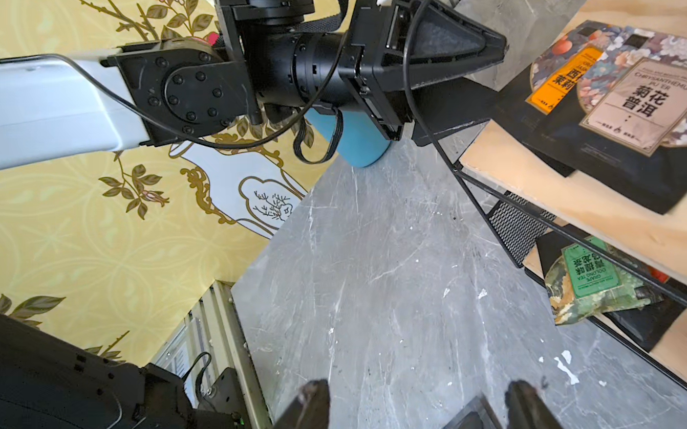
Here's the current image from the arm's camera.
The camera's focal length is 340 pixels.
Question: Can you tell me which is farther away, pixel (513, 0) or pixel (649, 186)?
Answer: pixel (513, 0)

Question: Say the depth of pixel (488, 108). [cm]
Answer: 21.4 centimeters

Question: Distance of pixel (649, 186) relative to pixel (513, 0) in cm?
Answer: 55.2 centimeters

Question: Where along the depth axis is pixel (304, 246), counting from the camera in cm?
Answer: 60.5 centimeters

Question: Looking at this photo, would you say pixel (296, 46) is nearer to the camera than pixel (422, 35)?
Answer: no

Question: Camera distance of pixel (51, 285) in cm?
Answer: 65.8 centimeters

